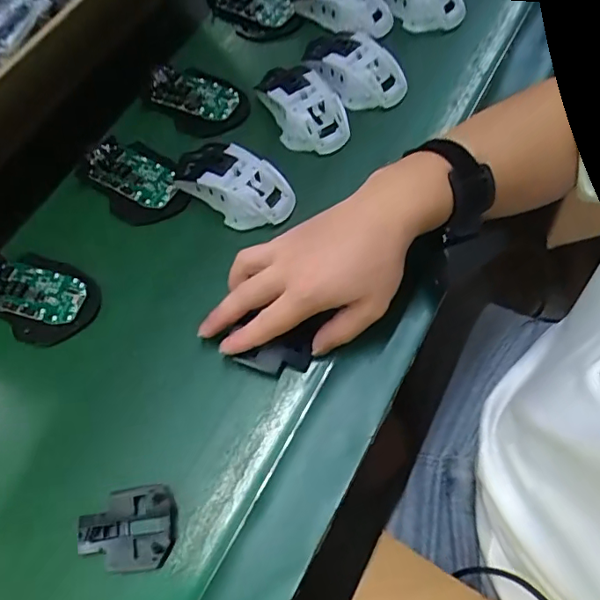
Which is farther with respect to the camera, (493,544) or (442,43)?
(442,43)

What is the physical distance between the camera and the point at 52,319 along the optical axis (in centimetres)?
43.6

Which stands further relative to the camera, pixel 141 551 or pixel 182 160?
pixel 182 160

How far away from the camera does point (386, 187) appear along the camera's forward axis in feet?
1.215

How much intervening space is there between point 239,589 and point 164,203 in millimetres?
323

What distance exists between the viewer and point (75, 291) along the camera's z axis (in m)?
0.444

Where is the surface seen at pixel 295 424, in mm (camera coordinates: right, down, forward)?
(-4, 94, 394)

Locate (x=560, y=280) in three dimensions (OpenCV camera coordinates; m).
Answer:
(0.602, -0.046, 1.198)

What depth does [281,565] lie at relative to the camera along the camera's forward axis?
35.2 cm

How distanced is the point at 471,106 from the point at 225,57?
256mm

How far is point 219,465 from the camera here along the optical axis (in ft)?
1.253

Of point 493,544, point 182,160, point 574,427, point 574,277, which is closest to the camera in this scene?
point 574,427

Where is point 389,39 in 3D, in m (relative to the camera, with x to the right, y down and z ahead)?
(0.094, -0.274, 0.545)

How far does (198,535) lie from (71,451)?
0.378 ft

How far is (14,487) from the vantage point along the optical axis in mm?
384

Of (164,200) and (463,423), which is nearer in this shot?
(164,200)

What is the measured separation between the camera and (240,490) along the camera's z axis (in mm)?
376

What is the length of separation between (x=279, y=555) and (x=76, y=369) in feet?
0.710

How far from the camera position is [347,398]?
15.62 inches

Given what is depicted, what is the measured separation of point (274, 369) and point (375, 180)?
0.161 m

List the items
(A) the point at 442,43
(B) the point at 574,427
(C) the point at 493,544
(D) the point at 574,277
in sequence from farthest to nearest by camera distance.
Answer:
(D) the point at 574,277 → (A) the point at 442,43 → (C) the point at 493,544 → (B) the point at 574,427

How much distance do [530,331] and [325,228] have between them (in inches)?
12.17

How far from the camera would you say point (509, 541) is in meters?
0.410
